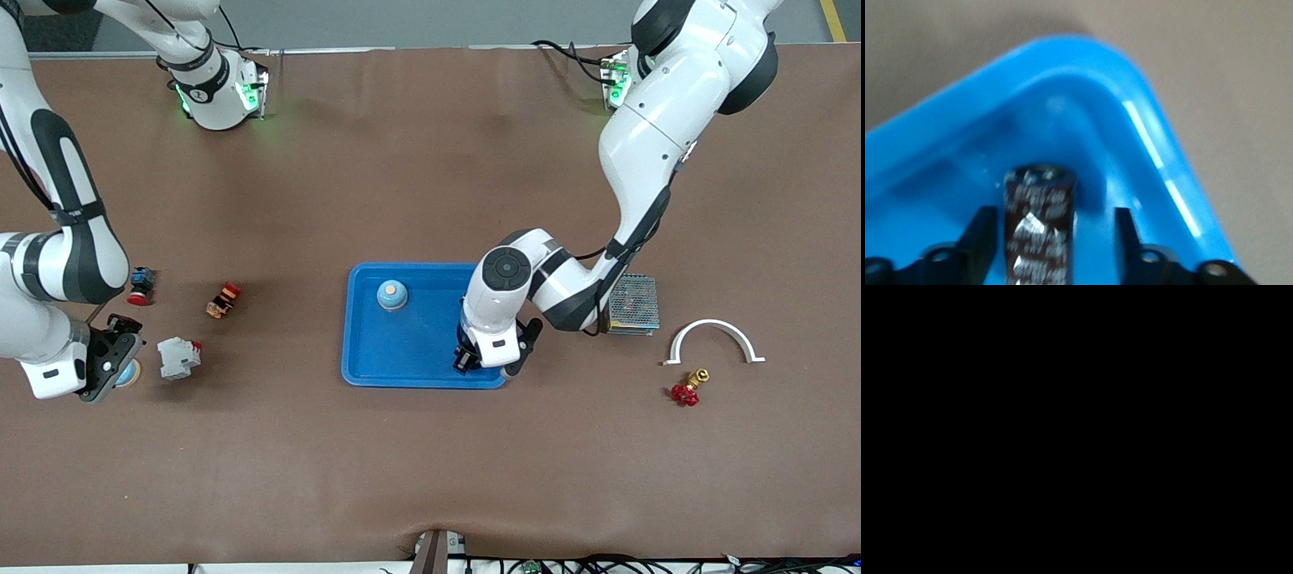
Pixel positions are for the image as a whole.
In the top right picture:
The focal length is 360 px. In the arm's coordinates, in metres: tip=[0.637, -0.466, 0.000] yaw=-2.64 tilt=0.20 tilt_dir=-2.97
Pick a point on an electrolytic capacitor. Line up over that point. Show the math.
Electrolytic capacitor: pixel (1042, 238)
Spot straight below the gripper: (1054, 238)
Error right in the picture ≈ -0.007 m
Error up in the picture ≈ 0.018 m
Picture right, in the arm's axes = (cos(yaw), sin(yaw)) = (cos(-2.64), sin(-2.64)) = (-0.877, -0.481)
Picture up, in the arm's axes = (-sin(yaw), cos(yaw)) = (0.481, -0.877)
Move = error right × picture right + error up × picture up = -0.007 × (-0.877, -0.481) + 0.018 × (0.481, -0.877) = (0.015, -0.012) m
Target = tip + move = (0.637, -0.466) + (0.015, -0.012) = (0.652, -0.478) m
Distance to move = √(0.015² + (-0.012)²) = 0.019 m
Already lined up (within 0.02 m)? 0.019 < 0.02, so yes
